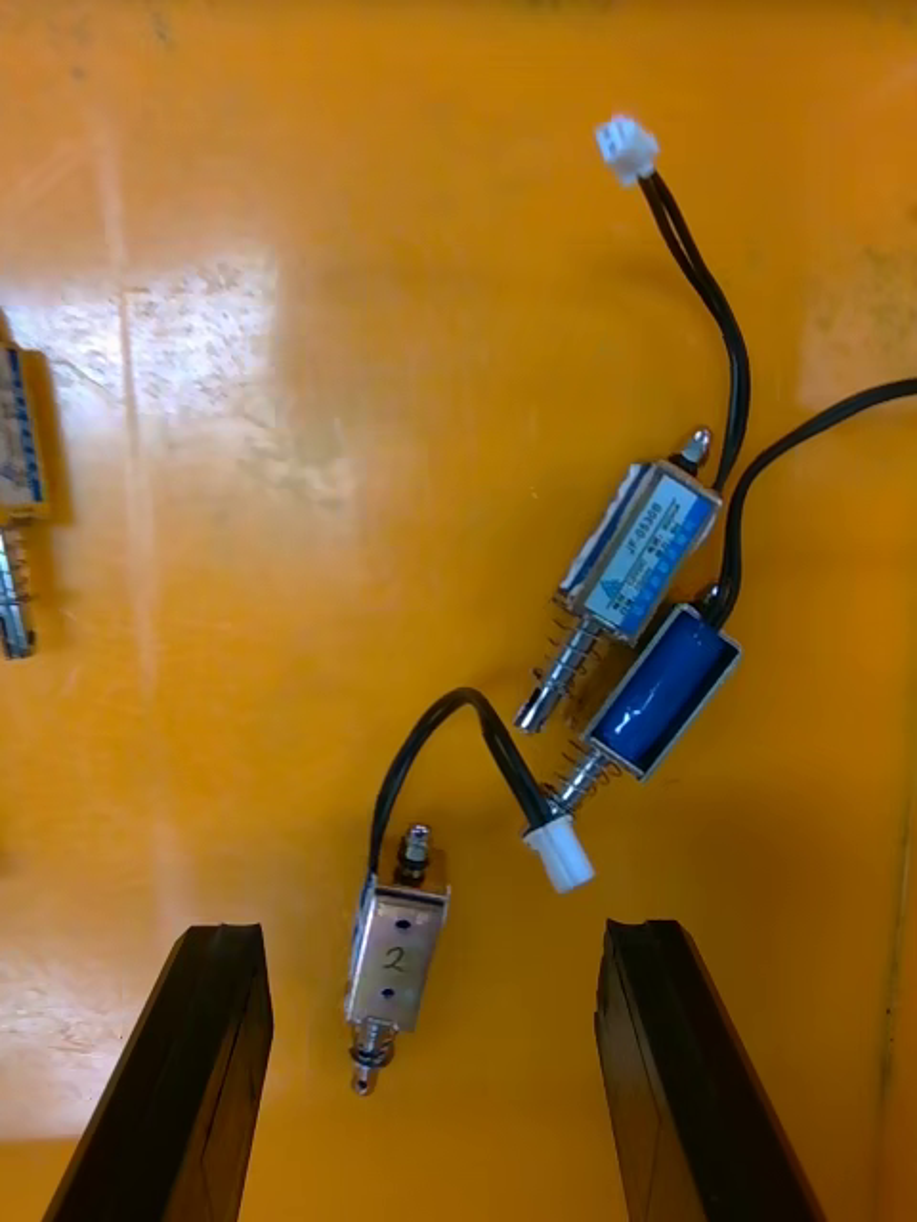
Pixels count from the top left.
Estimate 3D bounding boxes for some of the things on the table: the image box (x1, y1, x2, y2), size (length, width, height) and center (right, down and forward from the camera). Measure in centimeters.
1. small metal solenoid: [514, 428, 722, 733], [6.0, 1.4, 1.8], [2.7, -0.5, 13.5] cm
2. small metal solenoid: [346, 823, 449, 1096], [6.1, 1.5, 1.6], [-1.4, 6.8, 14.4] cm

